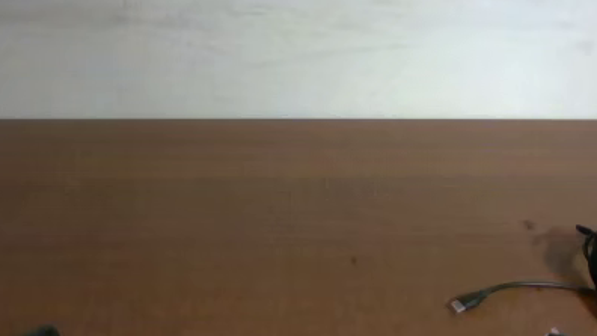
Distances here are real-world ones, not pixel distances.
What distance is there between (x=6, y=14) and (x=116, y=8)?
0.120m

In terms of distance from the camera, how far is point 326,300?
0.344m

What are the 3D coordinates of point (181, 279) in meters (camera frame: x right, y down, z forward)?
(-0.086, 0.082, 0.361)

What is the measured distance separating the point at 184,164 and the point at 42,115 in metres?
0.224

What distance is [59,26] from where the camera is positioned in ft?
1.843

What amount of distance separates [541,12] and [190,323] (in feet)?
1.755

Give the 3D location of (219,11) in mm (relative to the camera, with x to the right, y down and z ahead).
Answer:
(-90, -178, 565)

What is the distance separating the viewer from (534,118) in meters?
0.648

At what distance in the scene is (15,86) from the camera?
1.938 ft

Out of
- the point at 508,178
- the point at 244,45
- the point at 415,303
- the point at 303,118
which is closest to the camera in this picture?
the point at 415,303

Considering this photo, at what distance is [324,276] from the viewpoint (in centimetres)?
36.7

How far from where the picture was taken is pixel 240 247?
0.397 meters

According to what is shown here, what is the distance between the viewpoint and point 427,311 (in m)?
0.337

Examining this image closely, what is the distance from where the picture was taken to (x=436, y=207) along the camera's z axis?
0.455 m

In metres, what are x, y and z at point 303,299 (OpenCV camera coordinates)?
(0.004, 0.093, 0.345)

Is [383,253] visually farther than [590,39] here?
No

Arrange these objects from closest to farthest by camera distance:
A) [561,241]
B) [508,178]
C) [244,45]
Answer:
[561,241]
[508,178]
[244,45]

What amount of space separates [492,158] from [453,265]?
208 mm

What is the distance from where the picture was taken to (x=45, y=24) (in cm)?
56.0

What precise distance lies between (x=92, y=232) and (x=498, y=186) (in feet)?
1.263

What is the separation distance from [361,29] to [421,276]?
0.327 m

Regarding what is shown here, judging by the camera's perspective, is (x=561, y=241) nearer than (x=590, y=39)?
Yes

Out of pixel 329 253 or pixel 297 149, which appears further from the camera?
pixel 297 149
